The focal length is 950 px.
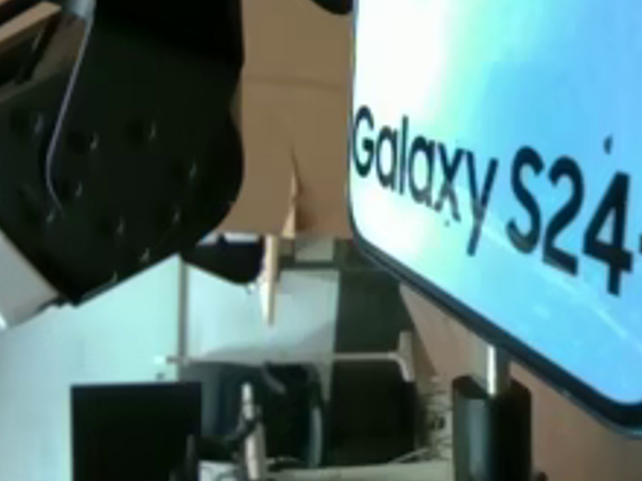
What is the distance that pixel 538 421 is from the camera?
0.569m

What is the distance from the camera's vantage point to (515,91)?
8.0 centimetres

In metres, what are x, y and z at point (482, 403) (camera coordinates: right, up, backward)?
(0.016, -0.016, -0.091)

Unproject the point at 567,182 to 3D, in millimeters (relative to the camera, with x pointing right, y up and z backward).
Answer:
(19, 5, -72)

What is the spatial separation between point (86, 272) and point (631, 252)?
0.210 metres

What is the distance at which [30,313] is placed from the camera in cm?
26.8

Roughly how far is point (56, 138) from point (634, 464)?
0.314 meters

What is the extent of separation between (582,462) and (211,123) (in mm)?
340

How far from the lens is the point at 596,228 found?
0.226ft

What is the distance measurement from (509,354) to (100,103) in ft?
0.567

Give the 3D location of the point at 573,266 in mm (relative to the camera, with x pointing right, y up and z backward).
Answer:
(20, -2, -72)

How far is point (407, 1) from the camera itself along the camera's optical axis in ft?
0.335

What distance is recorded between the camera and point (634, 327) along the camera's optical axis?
65 mm

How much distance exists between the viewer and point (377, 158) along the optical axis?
0.113 metres

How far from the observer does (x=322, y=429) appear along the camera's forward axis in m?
4.079

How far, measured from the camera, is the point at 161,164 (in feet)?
0.806
